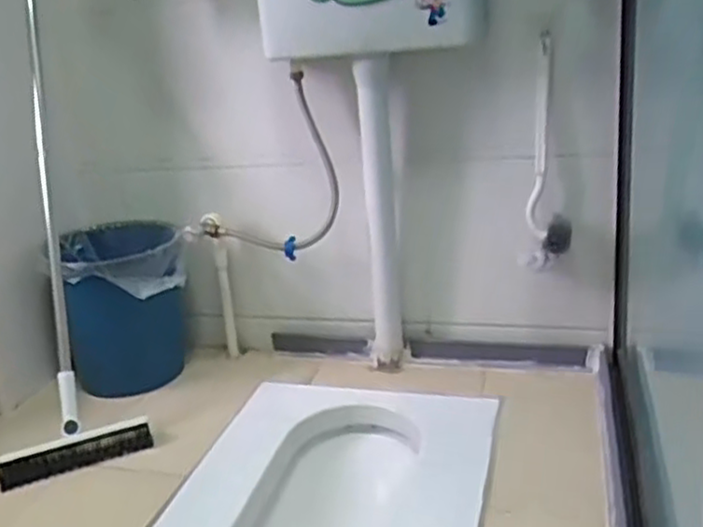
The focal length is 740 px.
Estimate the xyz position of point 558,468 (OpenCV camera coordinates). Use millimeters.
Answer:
(282, 279, 1032)

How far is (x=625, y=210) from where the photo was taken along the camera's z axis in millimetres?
1215

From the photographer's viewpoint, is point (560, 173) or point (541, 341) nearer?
point (560, 173)

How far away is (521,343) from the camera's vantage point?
4.414ft

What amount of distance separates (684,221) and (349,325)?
0.602 metres

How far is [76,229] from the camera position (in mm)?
1423

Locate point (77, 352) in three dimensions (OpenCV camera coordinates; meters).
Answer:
(-0.484, 0.158, 1.295)

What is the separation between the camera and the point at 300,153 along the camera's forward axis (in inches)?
50.66

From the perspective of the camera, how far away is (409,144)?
120.7cm

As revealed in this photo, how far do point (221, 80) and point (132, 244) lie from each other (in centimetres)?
39.0

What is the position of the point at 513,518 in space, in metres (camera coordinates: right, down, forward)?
(0.198, 0.312, 0.929)

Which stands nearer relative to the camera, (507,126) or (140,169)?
(507,126)

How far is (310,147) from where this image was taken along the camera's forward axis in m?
1.258

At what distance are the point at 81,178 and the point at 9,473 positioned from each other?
55.8 cm

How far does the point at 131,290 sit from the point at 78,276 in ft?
0.293

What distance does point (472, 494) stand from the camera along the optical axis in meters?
1.088

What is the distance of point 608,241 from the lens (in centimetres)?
123.7

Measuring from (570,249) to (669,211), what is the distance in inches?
7.09

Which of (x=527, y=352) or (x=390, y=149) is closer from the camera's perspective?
(x=390, y=149)

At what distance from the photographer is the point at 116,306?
1.263 metres

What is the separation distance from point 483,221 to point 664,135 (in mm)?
312
